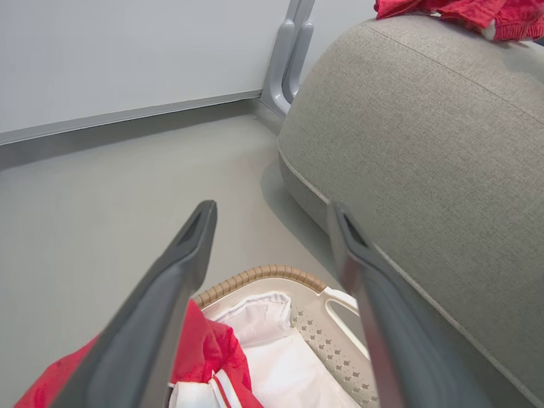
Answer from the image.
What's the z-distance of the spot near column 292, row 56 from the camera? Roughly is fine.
Approx. 640 mm
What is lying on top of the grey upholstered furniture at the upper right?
A piece of red fabric
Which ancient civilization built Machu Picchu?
The Inca
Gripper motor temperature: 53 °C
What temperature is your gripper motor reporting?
53 °C
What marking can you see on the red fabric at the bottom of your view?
It has white stripes on it.
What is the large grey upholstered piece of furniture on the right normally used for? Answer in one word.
Sitting
